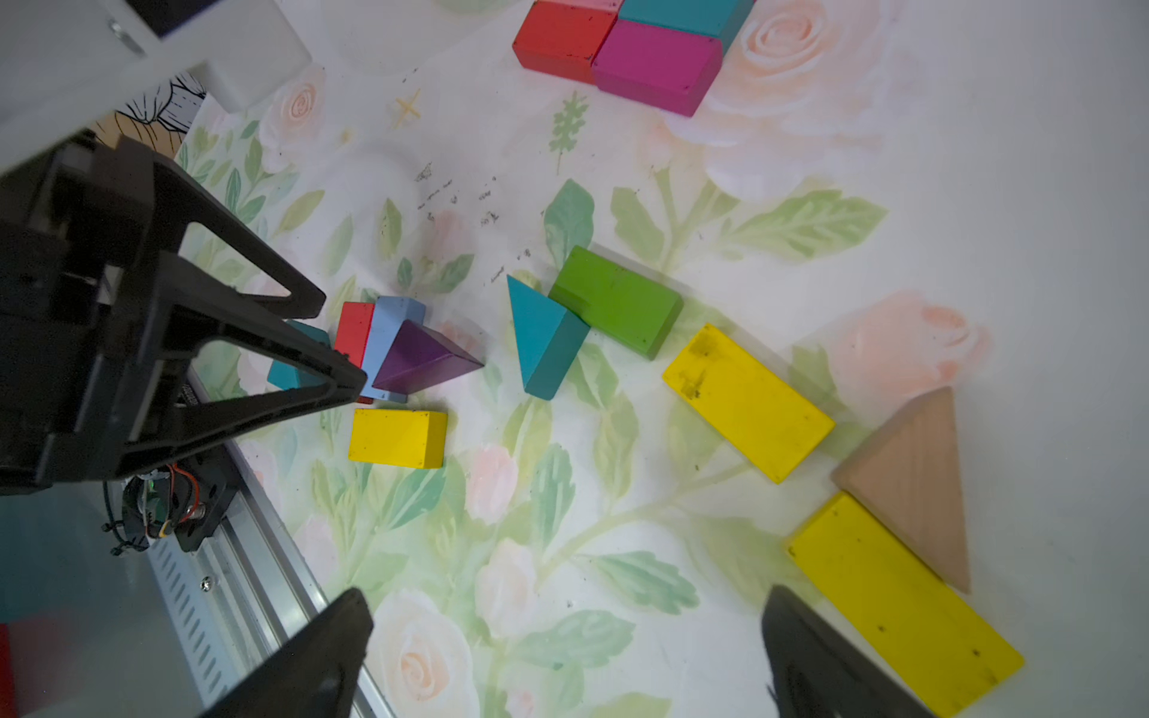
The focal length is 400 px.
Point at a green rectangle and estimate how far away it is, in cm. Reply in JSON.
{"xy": [616, 300], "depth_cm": 18.7}
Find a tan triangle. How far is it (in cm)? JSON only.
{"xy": [899, 474], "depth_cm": 12.5}
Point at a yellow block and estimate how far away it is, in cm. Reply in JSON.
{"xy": [763, 417], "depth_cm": 15.5}
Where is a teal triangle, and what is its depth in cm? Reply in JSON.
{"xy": [536, 312], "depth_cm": 18.6}
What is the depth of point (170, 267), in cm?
11.8
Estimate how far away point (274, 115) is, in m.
0.359
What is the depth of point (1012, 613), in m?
0.131
